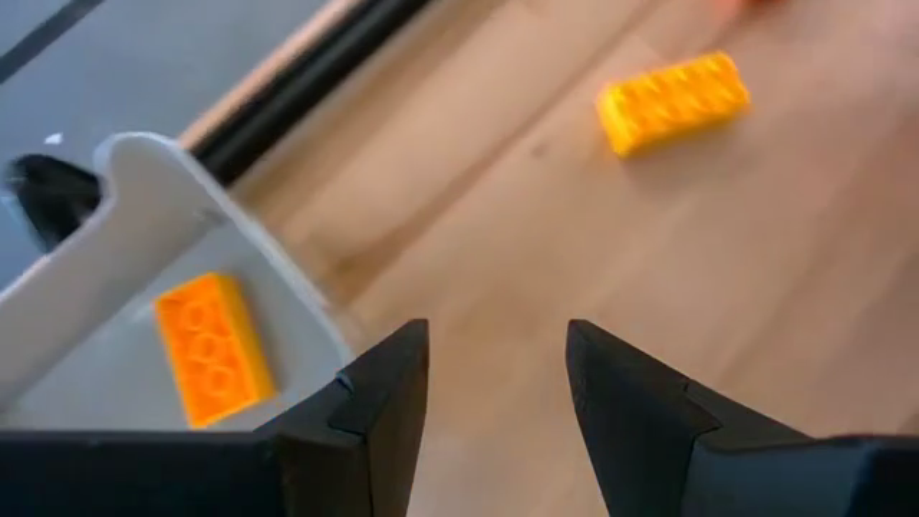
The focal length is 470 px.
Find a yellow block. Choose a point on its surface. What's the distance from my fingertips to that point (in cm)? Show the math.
Where the fingertips would meet: pixel (506, 344), depth ~ 11.0 cm
Yellow block: pixel (672, 99), depth ~ 22.8 cm
Forward = object depth - fingertip depth = 22.8 - 11.0 = 11.8 cm
Right of the fingertips ~ 9.4 cm
Down from the fingertips ~ -10.0 cm
Distance = sqrt(forward**2 + right**2 + down**2) = sqrt(11.8**2 + 9.4**2 + (-10.0)**2) = 18.1 cm
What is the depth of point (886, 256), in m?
0.228
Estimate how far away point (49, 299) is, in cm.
20.5
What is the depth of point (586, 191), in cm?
24.5
